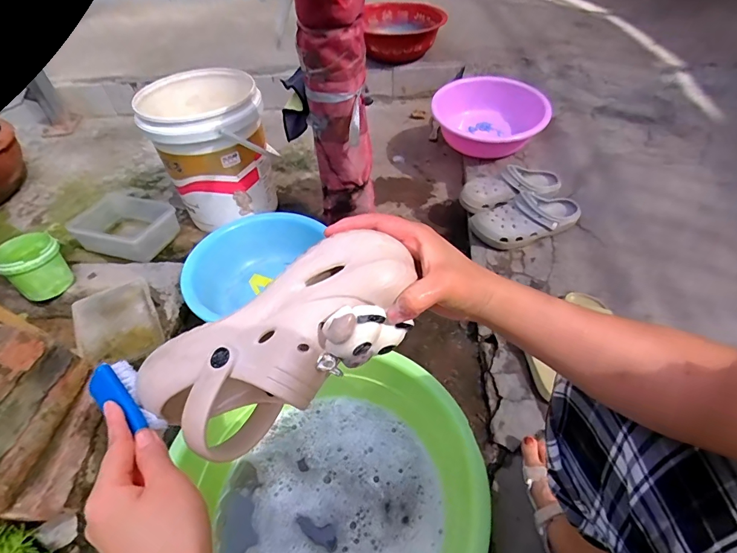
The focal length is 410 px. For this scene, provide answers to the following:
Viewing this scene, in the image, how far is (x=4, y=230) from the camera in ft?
4.328

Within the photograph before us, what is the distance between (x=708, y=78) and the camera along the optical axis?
1.651m

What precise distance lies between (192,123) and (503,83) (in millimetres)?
1180

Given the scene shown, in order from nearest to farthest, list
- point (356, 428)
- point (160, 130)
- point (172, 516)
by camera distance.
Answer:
point (172, 516)
point (356, 428)
point (160, 130)

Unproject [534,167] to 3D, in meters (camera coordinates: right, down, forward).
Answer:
(0.575, -0.377, 1.422)

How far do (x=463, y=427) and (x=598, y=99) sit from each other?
1.721 m

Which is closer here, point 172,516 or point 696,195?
point 172,516

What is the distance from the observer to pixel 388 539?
63.8cm

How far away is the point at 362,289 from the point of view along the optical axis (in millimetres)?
294

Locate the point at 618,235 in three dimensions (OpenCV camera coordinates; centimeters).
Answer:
(67.8, -11.2, 111.7)

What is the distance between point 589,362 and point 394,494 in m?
0.482

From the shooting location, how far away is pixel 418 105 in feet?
6.787

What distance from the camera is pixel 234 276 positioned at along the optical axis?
108.9 cm

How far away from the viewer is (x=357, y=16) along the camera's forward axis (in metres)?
0.734

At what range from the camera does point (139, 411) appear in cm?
31.9

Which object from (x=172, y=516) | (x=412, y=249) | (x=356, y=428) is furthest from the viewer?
(x=356, y=428)

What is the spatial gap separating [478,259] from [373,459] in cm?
60.3

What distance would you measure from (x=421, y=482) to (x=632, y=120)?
62.09 inches

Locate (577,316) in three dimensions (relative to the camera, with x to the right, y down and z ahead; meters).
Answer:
(0.169, 0.032, 0.332)

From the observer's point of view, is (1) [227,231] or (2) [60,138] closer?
(1) [227,231]

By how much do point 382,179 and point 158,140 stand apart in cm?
75.3

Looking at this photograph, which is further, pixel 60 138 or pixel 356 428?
pixel 60 138

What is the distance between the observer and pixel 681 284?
0.992 meters
